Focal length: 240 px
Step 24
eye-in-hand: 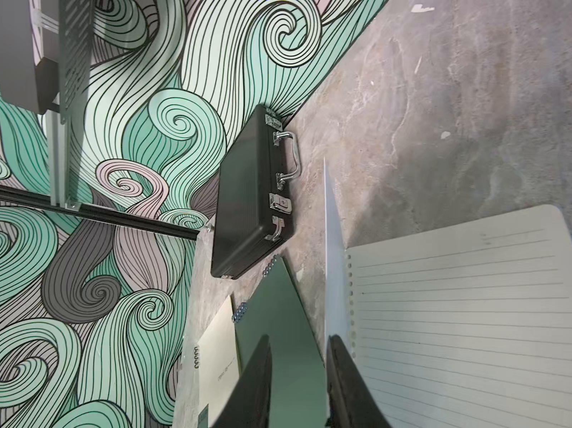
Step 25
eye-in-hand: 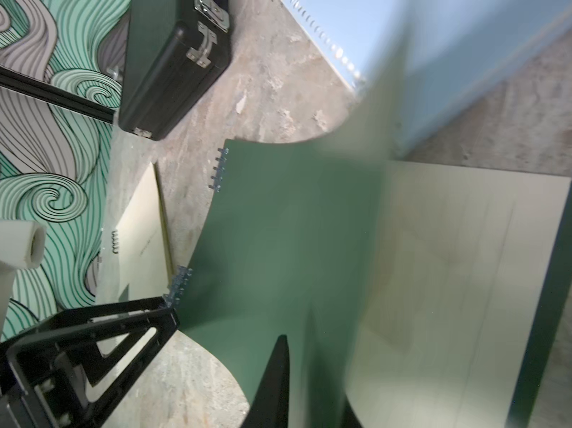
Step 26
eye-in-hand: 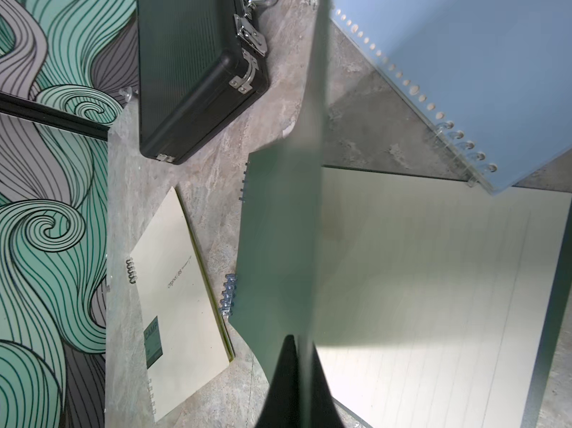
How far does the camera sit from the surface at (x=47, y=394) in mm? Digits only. 490
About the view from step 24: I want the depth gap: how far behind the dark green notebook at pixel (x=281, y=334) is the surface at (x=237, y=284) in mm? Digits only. 164
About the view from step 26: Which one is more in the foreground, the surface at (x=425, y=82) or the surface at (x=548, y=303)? surface at (x=548, y=303)
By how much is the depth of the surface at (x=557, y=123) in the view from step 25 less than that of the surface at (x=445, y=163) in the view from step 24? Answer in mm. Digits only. 125
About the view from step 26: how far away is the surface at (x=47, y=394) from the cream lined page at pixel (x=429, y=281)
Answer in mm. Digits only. 710
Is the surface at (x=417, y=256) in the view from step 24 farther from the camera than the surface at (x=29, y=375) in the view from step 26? no
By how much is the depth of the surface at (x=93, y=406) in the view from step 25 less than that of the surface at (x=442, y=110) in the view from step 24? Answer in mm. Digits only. 93
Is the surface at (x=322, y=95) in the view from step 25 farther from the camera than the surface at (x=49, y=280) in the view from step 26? no
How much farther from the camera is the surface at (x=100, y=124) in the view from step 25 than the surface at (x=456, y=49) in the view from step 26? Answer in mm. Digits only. 547
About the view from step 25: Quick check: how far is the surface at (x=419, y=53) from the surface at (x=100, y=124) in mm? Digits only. 857
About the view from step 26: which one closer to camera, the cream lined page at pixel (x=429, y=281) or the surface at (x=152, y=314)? cream lined page at pixel (x=429, y=281)
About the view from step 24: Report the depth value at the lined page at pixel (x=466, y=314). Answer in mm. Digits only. 182
